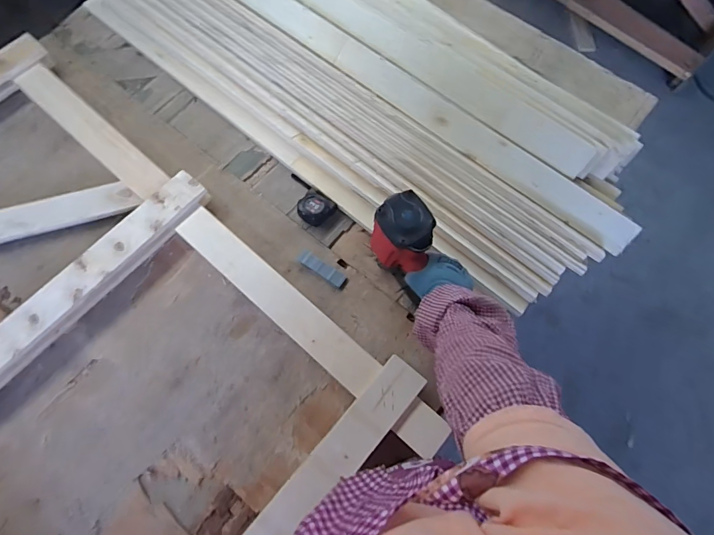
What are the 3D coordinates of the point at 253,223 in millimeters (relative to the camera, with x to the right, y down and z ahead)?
(-214, -91, 842)

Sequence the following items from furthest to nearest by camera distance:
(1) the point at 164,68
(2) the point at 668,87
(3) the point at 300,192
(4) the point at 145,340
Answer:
1. (2) the point at 668,87
2. (1) the point at 164,68
3. (3) the point at 300,192
4. (4) the point at 145,340

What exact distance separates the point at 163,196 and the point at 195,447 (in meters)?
0.470

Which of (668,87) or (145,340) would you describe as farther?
(668,87)

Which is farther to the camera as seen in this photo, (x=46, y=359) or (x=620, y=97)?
(x=620, y=97)

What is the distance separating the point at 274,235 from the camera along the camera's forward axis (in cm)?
83.6

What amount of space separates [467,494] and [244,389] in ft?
1.764

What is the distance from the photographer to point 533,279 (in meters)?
0.765

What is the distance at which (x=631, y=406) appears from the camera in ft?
4.385

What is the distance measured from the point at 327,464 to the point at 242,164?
2.061 feet

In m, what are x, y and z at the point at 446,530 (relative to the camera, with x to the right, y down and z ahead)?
(0.060, 0.178, 0.275)

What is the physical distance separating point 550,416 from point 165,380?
66.3 cm

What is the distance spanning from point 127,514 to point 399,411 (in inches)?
19.01

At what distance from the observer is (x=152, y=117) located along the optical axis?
929mm

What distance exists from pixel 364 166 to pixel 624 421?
3.955ft

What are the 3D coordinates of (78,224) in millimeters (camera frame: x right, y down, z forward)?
(-549, -85, 803)

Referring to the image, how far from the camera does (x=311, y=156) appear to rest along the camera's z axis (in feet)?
2.877

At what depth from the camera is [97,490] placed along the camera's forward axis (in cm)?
68.5

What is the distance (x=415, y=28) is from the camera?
2.991 ft

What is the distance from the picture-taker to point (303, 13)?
96.2 cm

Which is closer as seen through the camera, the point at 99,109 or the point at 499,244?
the point at 499,244

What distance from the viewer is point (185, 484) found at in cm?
69.3

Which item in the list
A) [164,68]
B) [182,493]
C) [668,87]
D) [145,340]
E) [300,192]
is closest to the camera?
[182,493]
